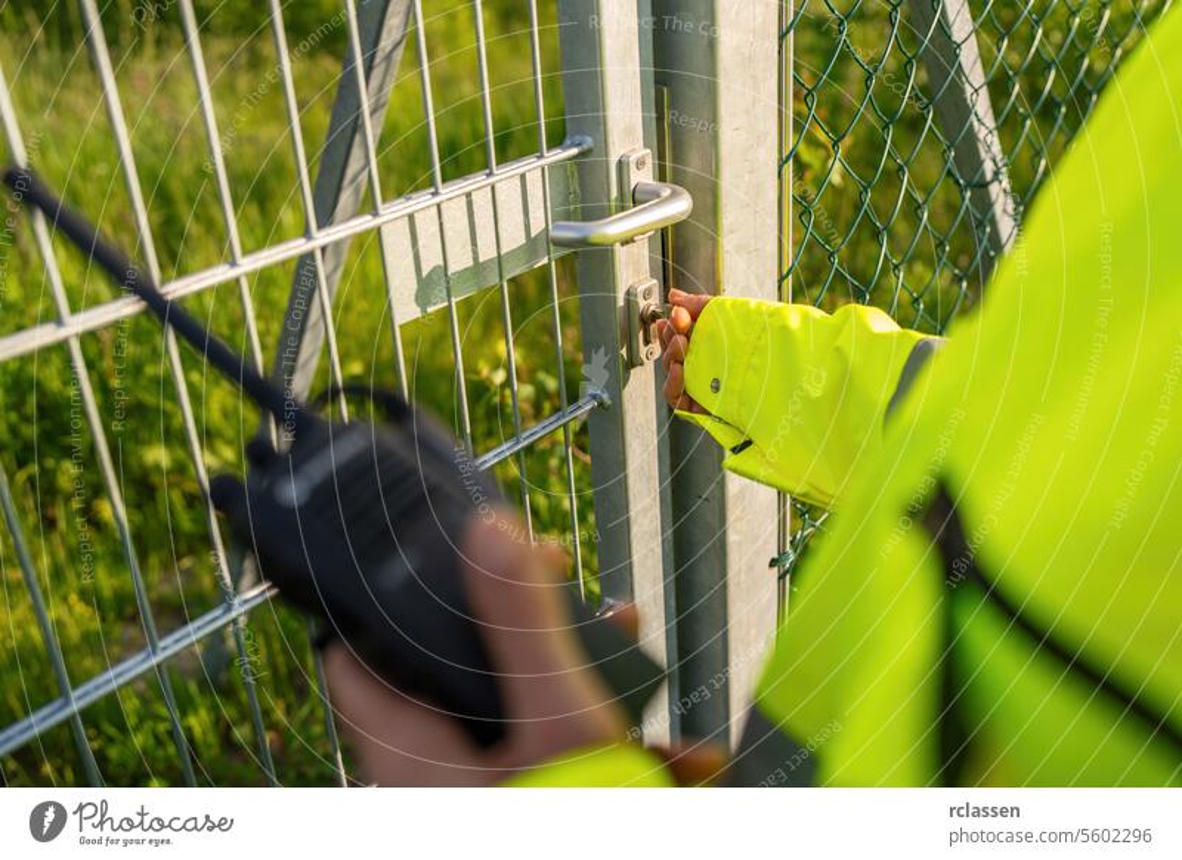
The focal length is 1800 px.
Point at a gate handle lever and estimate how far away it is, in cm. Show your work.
Pixel: (630, 220)
Edge pixels: (556, 244), (690, 197)
Apparent size = √((690 - 556)² + (244 - 197)²) = 142 px
True size ≈ 12.5 cm
Distance = focal length × true size / apparent size = 1800 × 12.5 / 142 = 158.5 cm
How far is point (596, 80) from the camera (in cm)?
156.0
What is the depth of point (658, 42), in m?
1.635
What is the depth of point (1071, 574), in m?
1.171
